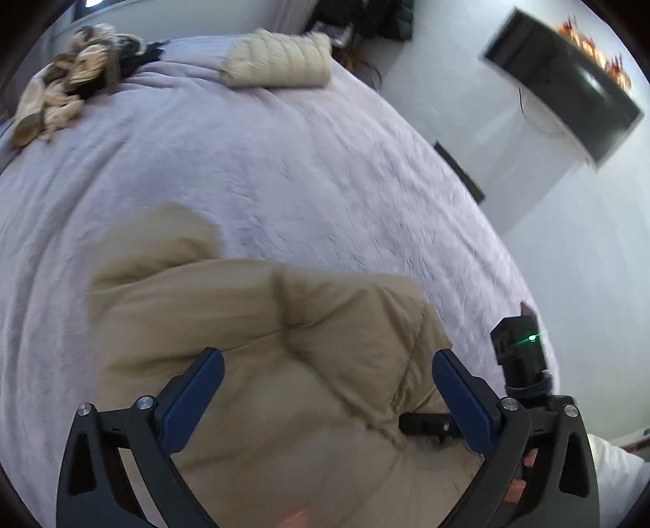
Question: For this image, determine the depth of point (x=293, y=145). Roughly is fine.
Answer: about 16 in

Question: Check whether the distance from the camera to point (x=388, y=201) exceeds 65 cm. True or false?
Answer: false

